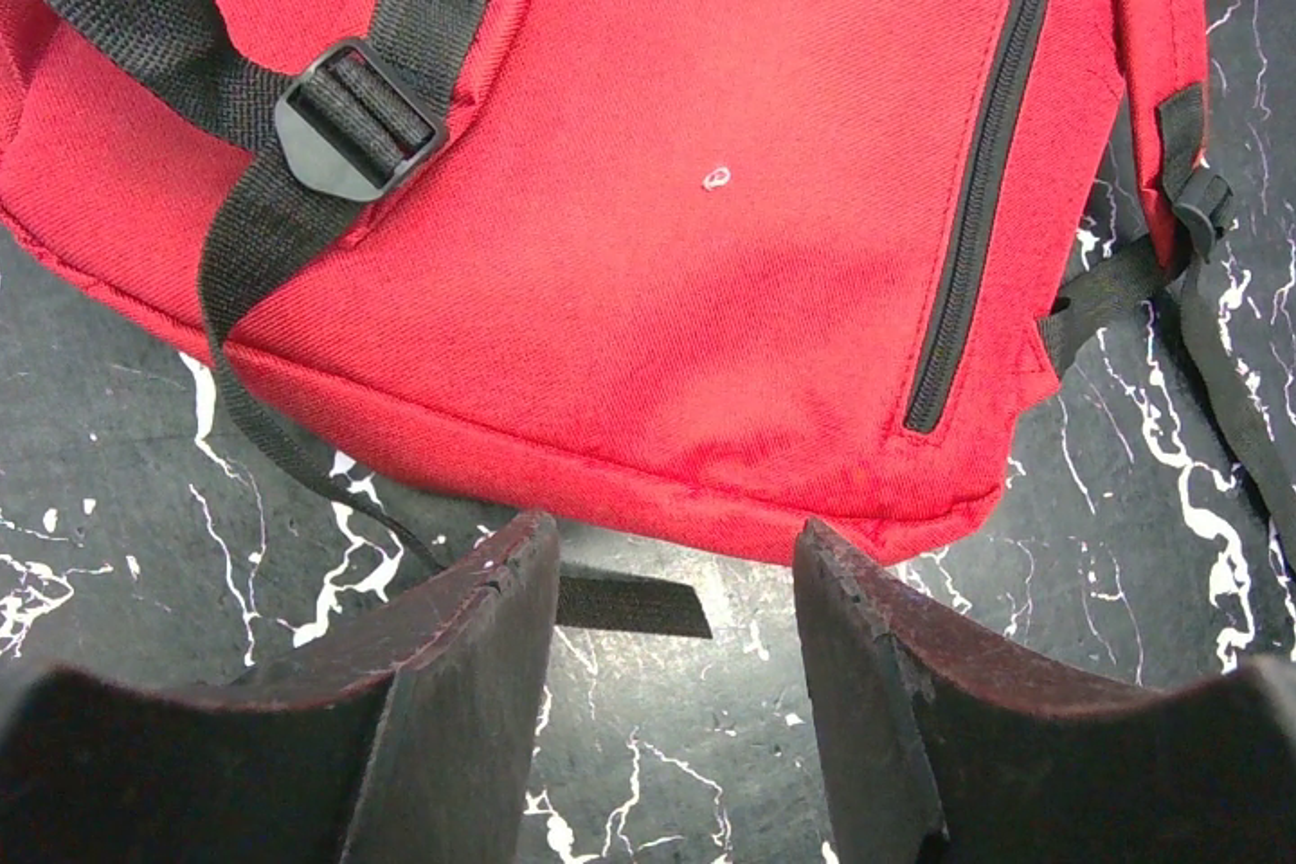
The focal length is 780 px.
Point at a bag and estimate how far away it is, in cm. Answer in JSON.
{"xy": [621, 256], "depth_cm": 20.4}
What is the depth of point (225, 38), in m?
0.168
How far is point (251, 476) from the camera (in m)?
0.262
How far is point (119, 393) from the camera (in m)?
0.253
